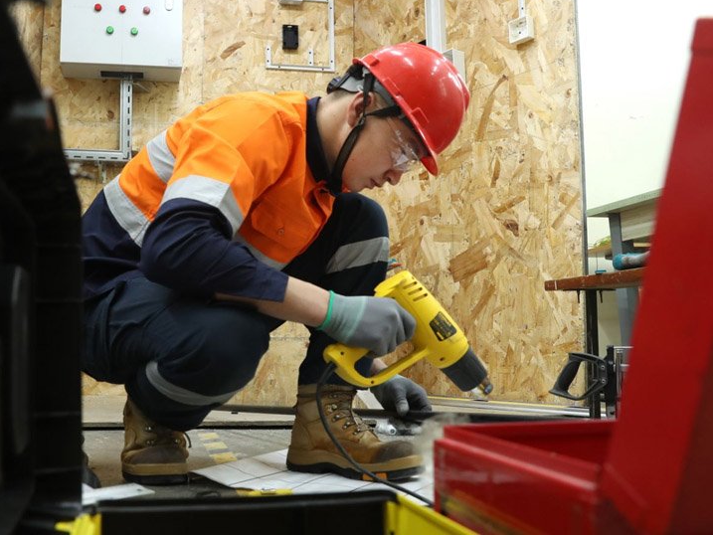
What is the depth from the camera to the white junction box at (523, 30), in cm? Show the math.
Opposite edges: (520, 16), (520, 44)
Physical size parallel to the image plane ≈ 13.7 cm
Size in pixels = 44 - 16 = 28 px
Focal length ≈ 700 px
Distance = focal length * physical size / size in pixels = 700 * 13.7 / 28 = 342.5 cm
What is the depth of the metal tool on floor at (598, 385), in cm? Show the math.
Opposite edges: (548, 391), (621, 391)
Physical size parallel to the image plane ≈ 17.7 cm
Size in pixels = 621 - 548 = 73 px
Distance = focal length * physical size / size in pixels = 700 * 17.7 / 73 = 169.7 cm
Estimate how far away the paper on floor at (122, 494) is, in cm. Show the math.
Opposite edges: (82, 495), (154, 492)
Physical size parallel to the image plane ≈ 13.1 cm
Size in pixels = sqrt((154 - 82)^2 + (495 - 492)^2) = 72 px
Distance = focal length * physical size / size in pixels = 700 * 13.1 / 72 = 127.4 cm
